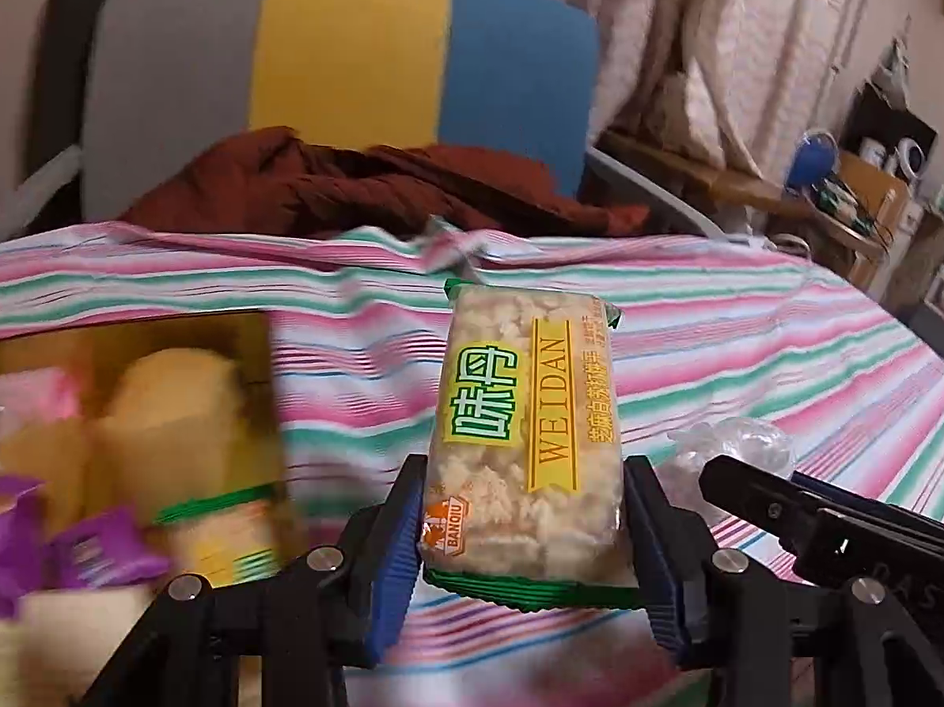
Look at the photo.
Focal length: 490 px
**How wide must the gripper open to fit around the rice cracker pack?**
I'd estimate 4.5 cm.

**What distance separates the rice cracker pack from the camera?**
I'd say 11.1 cm.

